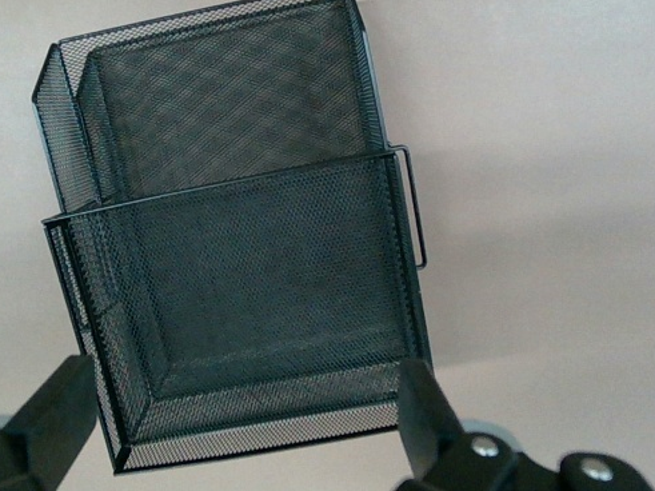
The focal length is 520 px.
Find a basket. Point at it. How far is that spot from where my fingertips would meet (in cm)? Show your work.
Where the fingertips would meet: pixel (252, 371), depth ~ 16.4 cm
Basket: pixel (231, 242), depth ~ 50.5 cm
Ahead = object depth - fingertip depth = 50.5 - 16.4 = 34.1 cm
Right of the fingertips ~ -4.3 cm
Down from the fingertips ~ -0.3 cm
Total distance = sqrt(ahead**2 + right**2 + down**2) = sqrt(34.1**2 + (-4.3)**2 + (-0.3)**2) = 34.4 cm
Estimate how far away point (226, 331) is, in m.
0.52
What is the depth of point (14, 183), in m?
0.51
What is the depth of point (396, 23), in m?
0.48
